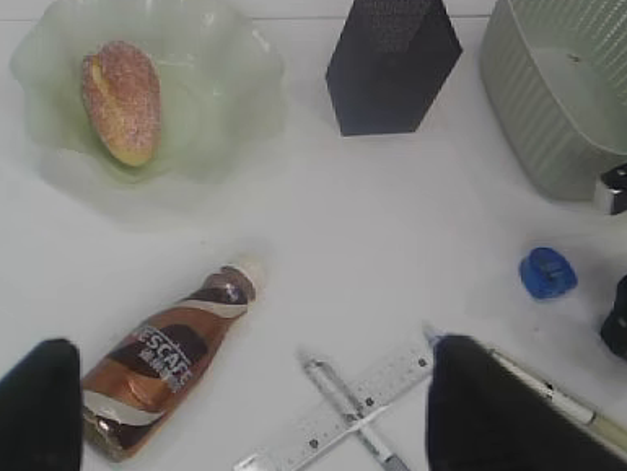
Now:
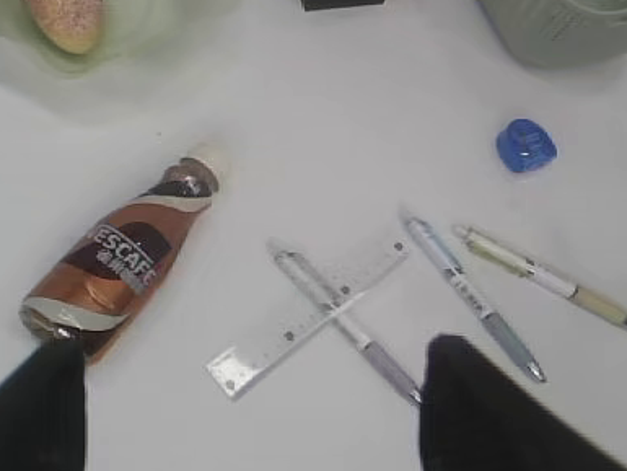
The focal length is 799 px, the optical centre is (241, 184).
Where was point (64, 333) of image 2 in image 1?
[104, 426]
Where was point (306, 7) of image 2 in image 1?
[343, 133]
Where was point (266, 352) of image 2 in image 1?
[290, 459]
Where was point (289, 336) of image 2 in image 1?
[313, 444]
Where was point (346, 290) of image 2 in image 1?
[370, 403]
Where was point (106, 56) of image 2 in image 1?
[159, 169]
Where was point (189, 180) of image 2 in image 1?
[228, 287]
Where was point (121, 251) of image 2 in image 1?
[162, 351]
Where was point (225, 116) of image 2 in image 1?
[264, 229]
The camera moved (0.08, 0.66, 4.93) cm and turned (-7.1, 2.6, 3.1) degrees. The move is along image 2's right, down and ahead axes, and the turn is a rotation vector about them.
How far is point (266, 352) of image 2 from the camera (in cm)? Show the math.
Same point in image 1: (290, 459)
Lens distortion: small
With the camera's turn undone = (290, 459) rotated by (7.1, -2.6, -3.1) degrees = (264, 350)
Parallax in x = 264 - 266 = -2 px, too small to triangulate
Estimated depth ≈ 52.0 cm
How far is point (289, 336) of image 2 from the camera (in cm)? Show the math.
Same point in image 1: (313, 444)
Lens distortion: small
With the camera's turn undone = (313, 444) rotated by (7.1, -2.6, -3.1) degrees = (286, 334)
Parallax in x = 286 - 289 = -3 px, too small to triangulate
Estimated depth ≈ 52.6 cm
